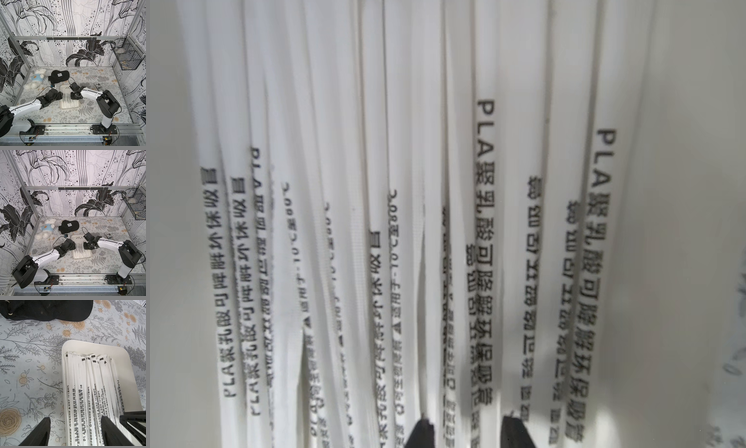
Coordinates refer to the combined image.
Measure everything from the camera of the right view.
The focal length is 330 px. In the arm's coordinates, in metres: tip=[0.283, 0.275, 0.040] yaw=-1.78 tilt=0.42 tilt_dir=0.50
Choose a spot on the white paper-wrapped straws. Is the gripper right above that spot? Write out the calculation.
White paper-wrapped straws: pixel (485, 260)
Where the gripper would land: (484, 401)
Error right in the picture: about 0.000 m
Error up in the picture: about 0.045 m
Picture right, in the arm's axes = (cos(yaw), sin(yaw)) = (cos(-1.78), sin(-1.78)) = (-0.208, -0.978)
Picture up, in the arm's axes = (-sin(yaw), cos(yaw)) = (0.978, -0.208)
Move = error right * picture right + error up * picture up = 0.000 * (-0.208, -0.978) + 0.045 * (0.978, -0.208) = (0.044, -0.009) m
Target = tip + move = (0.283, 0.275) + (0.044, -0.009) = (0.327, 0.266) m
Distance to move = sqrt(0.044^2 + (-0.009)^2) = 0.045 m
Lined up (within 0.02 m)? 0.045 >= 0.02, so no
